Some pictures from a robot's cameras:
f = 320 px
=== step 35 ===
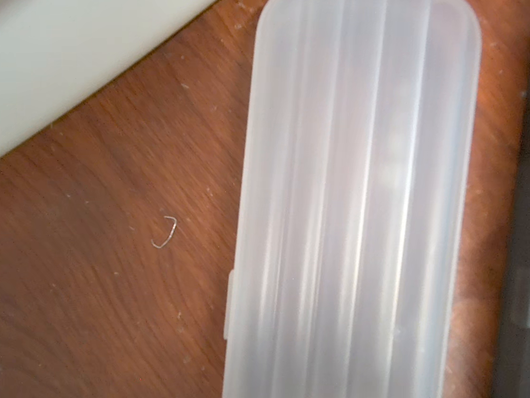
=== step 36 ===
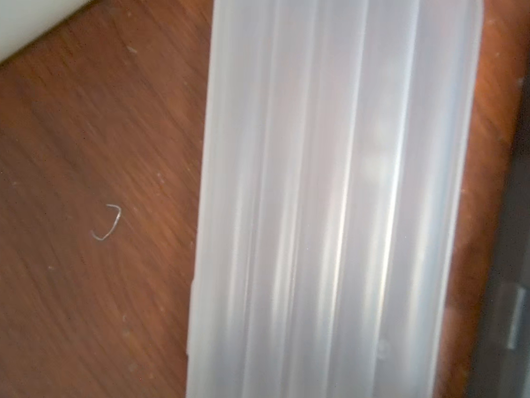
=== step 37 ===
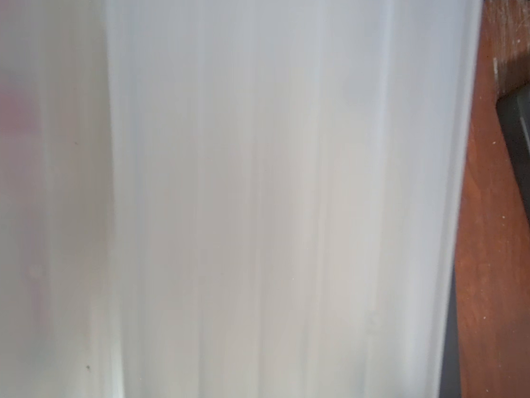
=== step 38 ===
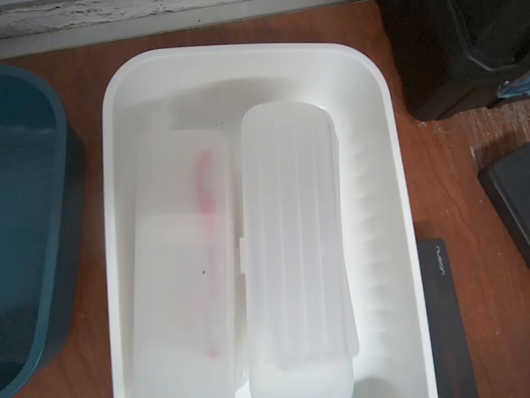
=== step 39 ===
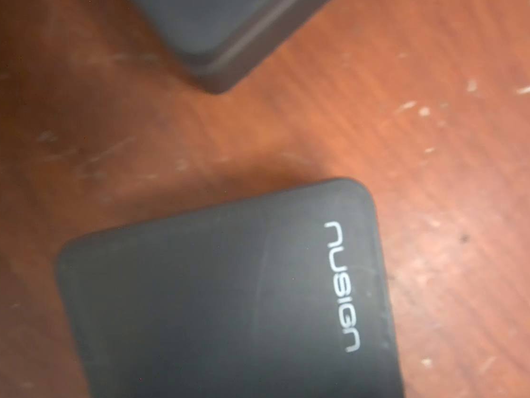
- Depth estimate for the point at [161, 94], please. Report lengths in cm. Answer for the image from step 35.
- 14.1 cm
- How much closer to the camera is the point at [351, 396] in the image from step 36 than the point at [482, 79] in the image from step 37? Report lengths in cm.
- 14.8 cm
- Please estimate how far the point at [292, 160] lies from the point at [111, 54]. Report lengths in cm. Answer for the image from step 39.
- 5.5 cm
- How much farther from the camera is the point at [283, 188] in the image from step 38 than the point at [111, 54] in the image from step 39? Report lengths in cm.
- 15.9 cm
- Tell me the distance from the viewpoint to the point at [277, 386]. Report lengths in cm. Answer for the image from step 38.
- 21.7 cm
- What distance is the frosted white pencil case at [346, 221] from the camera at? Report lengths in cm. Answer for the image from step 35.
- 11.7 cm
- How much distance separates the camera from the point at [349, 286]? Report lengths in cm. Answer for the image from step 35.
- 11.5 cm
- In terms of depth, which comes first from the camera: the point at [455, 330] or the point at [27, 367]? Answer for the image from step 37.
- the point at [27, 367]
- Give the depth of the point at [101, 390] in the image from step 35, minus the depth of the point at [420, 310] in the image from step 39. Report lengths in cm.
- 4.3 cm
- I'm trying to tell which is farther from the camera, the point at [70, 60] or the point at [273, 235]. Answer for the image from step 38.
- the point at [70, 60]
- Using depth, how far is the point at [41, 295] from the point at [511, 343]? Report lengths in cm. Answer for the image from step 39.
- 14.4 cm
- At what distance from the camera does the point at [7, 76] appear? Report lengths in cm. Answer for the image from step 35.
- 9.2 cm
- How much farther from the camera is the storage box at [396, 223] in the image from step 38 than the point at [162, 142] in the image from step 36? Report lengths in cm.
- 15.6 cm
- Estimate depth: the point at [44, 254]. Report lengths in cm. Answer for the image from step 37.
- 10.3 cm
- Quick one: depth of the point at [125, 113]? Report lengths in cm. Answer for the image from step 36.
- 12.0 cm
